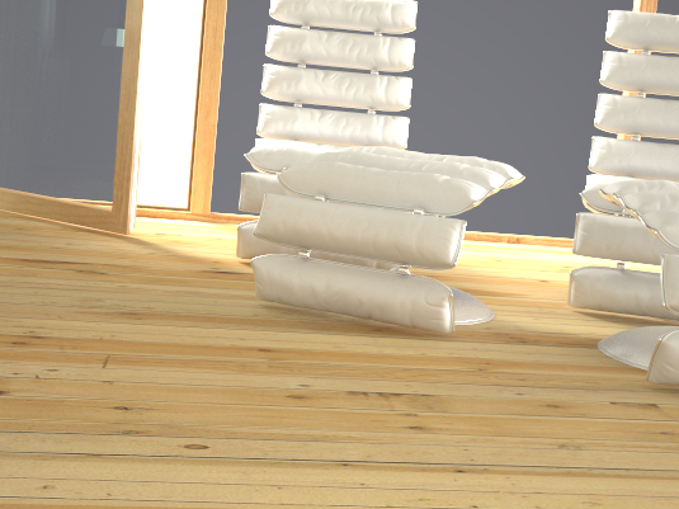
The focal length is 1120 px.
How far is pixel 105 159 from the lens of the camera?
405 centimetres

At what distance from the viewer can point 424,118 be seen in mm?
4834

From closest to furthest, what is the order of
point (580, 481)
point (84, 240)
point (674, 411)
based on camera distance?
point (580, 481) → point (674, 411) → point (84, 240)

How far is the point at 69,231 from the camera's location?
405 cm

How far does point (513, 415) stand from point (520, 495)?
0.45 metres

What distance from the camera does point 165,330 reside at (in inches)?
103

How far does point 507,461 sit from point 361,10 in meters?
2.74

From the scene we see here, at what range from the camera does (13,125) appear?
14.2 feet

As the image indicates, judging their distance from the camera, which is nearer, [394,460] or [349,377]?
[394,460]

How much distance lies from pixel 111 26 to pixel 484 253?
171cm

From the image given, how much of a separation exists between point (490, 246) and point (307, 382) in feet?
8.60

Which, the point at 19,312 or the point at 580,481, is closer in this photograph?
the point at 580,481

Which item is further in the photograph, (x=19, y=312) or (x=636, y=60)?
(x=636, y=60)

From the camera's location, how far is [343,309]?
2.88 meters

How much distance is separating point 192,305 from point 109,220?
3.99 ft

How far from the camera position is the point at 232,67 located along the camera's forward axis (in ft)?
15.3

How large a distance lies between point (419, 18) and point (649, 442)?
3.02 metres

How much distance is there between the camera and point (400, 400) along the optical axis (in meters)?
2.20

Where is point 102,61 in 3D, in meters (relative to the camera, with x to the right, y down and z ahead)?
(-0.85, -0.69, 4.03)

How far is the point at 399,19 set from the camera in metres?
4.30

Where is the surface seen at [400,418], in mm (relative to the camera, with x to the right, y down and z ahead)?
(112, 300, 2075)

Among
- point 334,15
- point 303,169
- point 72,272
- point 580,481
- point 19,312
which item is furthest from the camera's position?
point 334,15

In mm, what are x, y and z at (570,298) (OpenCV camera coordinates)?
(692, 132, 3376)
